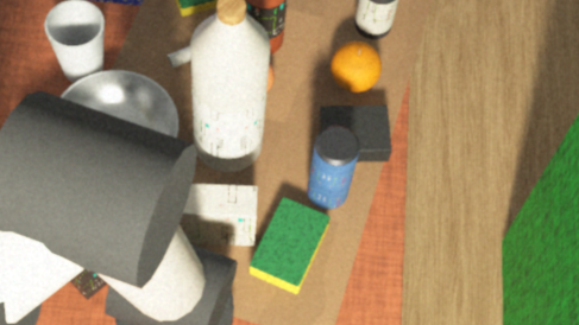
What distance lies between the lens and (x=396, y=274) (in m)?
1.360

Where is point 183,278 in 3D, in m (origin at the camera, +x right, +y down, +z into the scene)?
(-0.098, 0.108, 1.032)

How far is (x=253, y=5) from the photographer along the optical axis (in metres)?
1.383

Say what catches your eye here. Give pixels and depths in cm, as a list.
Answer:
- sponge [289,244]: 133.6 cm

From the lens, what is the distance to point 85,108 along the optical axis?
762 millimetres

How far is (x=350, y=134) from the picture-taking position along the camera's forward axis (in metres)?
1.289

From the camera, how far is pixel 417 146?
225.4 cm

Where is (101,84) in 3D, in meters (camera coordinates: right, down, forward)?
(-0.241, -0.100, 1.420)

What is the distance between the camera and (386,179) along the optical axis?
4.649 ft

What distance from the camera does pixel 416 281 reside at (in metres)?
2.123

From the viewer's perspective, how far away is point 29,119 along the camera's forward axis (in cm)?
73.0

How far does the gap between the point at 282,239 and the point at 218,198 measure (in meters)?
0.103
